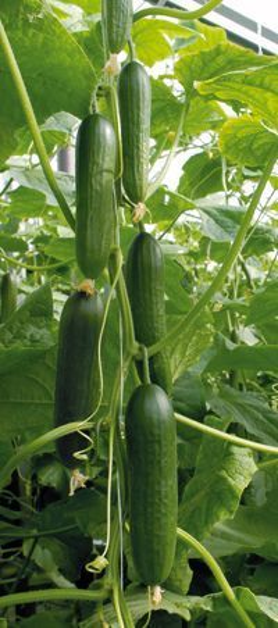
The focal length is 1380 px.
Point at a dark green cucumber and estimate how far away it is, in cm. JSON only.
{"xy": [152, 482], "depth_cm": 113.3}
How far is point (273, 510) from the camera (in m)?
1.527
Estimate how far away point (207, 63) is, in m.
1.546
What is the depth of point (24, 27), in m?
1.342
